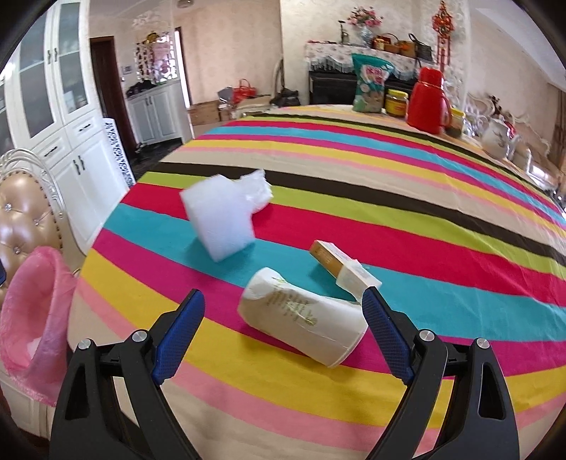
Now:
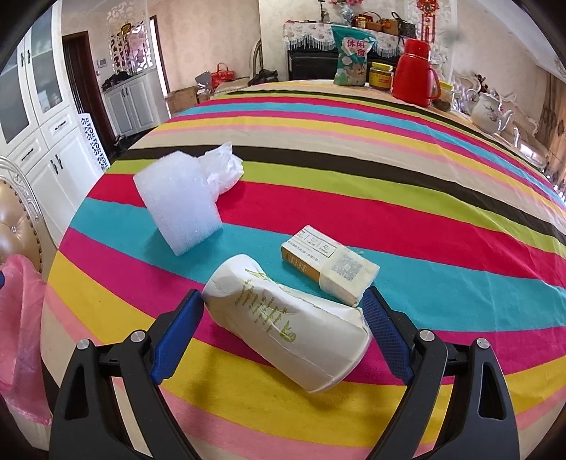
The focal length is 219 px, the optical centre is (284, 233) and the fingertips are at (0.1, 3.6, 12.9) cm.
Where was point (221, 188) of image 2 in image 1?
[254, 208]
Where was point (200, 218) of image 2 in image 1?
[237, 232]
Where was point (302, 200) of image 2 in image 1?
[322, 223]
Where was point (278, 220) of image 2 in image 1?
[302, 239]
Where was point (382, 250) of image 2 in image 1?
[386, 267]
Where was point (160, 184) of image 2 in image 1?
[206, 202]
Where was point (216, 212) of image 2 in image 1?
[251, 228]
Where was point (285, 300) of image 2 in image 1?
[307, 295]
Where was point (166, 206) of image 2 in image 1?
[210, 221]
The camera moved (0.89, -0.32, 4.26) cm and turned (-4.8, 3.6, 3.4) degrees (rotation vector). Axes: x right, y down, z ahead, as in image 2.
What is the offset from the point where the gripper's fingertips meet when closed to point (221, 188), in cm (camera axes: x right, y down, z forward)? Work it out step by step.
In image 1: (254, 208)
Lens distortion: too large to triangulate
Depth by eye ~ 21.4 cm
Right of the camera ~ -6.4 cm
Down from the camera ~ -4.7 cm
From the fingertips = (right, down, depth) - fingertips = (-6.4, -4.7, 21.4) - (0.1, 3.6, 12.9) = (-6.5, -8.3, 8.5) cm
Is that point where the fingertips would close? no
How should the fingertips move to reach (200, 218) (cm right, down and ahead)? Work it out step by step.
In image 1: (237, 232)
Lens distortion: too large to triangulate
Depth by eye ~ 17.2 cm
Right of the camera ~ -7.0 cm
Down from the camera ~ -1.3 cm
From the fingertips = (right, down, depth) - fingertips = (-7.0, -1.3, 17.2) - (0.1, 3.6, 12.9) = (-7.1, -4.9, 4.3) cm
Is that point where the fingertips would close? no
